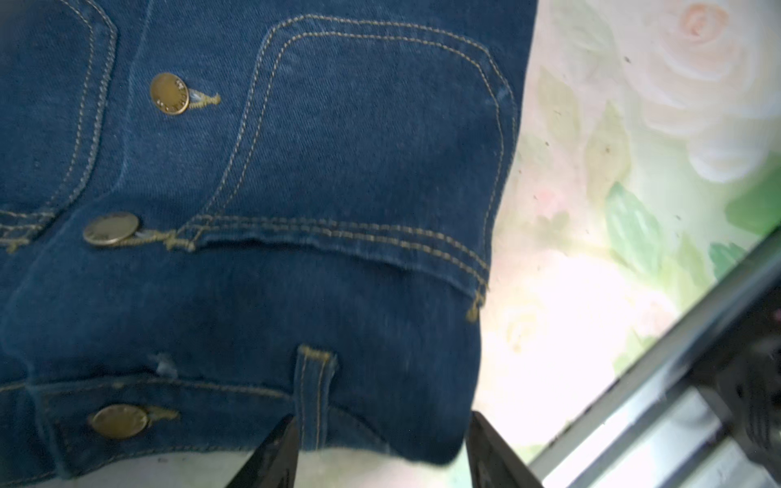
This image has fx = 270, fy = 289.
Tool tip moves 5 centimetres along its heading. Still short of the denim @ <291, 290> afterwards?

Nope.

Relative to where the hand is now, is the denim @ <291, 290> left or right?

Easy: left.

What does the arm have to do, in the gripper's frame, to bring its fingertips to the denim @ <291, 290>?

Move 3.6 centimetres to the left, 2.9 centimetres up and 2.5 centimetres forward.

